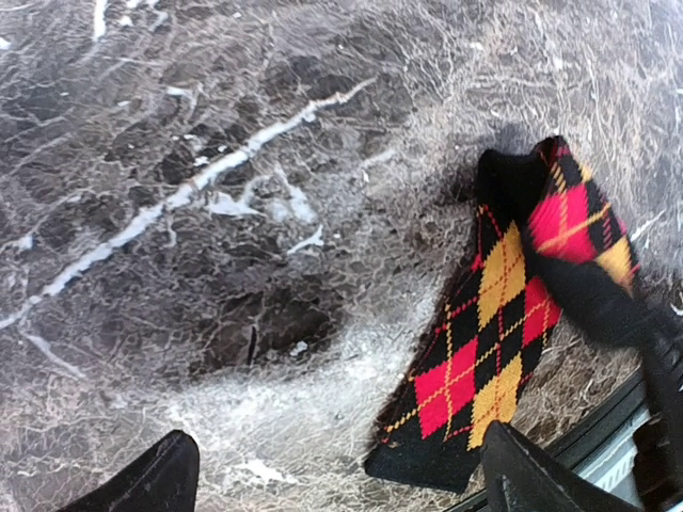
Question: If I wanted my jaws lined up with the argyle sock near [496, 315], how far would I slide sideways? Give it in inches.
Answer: Right 3.1 in

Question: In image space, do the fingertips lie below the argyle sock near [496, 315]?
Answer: Yes

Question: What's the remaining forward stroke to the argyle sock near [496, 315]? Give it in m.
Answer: 0.082 m

